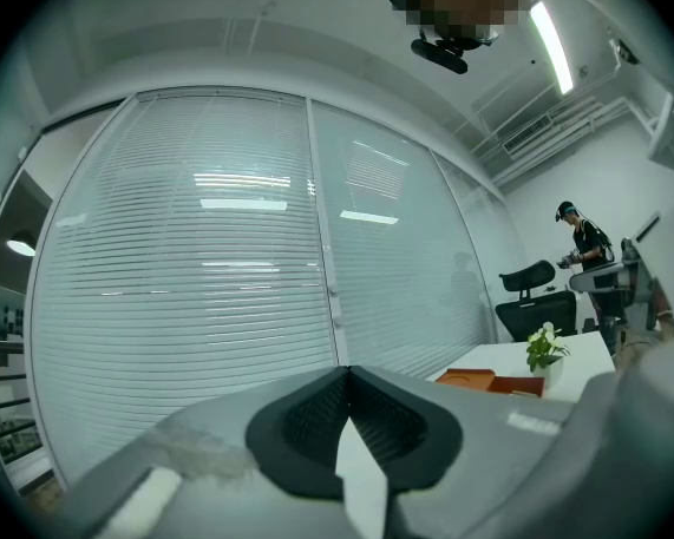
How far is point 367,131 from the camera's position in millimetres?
955

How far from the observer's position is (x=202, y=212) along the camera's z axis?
0.47 meters

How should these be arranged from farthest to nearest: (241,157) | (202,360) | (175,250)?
(241,157), (175,250), (202,360)

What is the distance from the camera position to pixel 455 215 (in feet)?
3.42

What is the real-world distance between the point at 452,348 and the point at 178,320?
102.3cm

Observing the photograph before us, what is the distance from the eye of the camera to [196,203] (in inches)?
18.40

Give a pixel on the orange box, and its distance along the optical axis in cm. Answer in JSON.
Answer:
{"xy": [490, 382], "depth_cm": 28.0}

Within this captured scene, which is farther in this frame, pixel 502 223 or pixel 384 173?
pixel 502 223

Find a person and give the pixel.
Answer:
(582, 243)

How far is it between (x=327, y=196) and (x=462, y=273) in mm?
826

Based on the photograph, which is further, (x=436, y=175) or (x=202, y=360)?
(x=436, y=175)

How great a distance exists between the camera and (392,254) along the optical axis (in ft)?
2.29

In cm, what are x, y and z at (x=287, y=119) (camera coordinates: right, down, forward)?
(-25.5, -77.1, 74.2)

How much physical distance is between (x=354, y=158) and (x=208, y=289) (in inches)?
33.07

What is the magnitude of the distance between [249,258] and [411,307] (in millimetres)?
597

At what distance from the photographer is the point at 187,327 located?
1.209ft

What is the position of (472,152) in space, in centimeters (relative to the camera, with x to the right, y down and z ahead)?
(211.3, -184.2, 208.6)

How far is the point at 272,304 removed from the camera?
0.47 meters

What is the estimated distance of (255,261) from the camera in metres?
0.49
